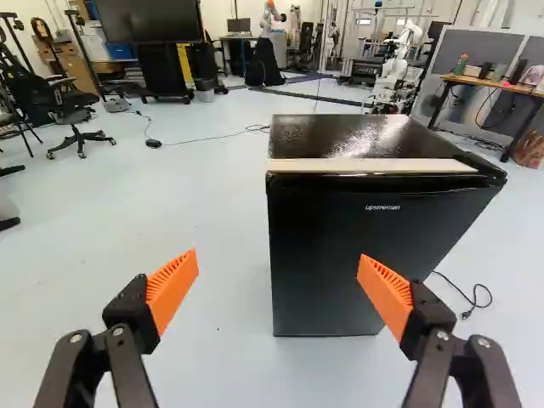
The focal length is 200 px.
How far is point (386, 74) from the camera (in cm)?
240.5
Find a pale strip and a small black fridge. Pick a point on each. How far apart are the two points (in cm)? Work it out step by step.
Pale strip: pixel (371, 166), depth ≈ 41.0 cm
Small black fridge: pixel (340, 229), depth ≈ 45.1 cm
Offset in the image plane ≈ 14.1 cm
Depth offset = 45.1 - 41.0 = 4.1 cm
Distance = √(offset in the image plane² + depth offset²) = √(14.1² + 4.1²) = 14.7 cm
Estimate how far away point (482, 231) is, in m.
1.368
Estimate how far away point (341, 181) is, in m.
0.384
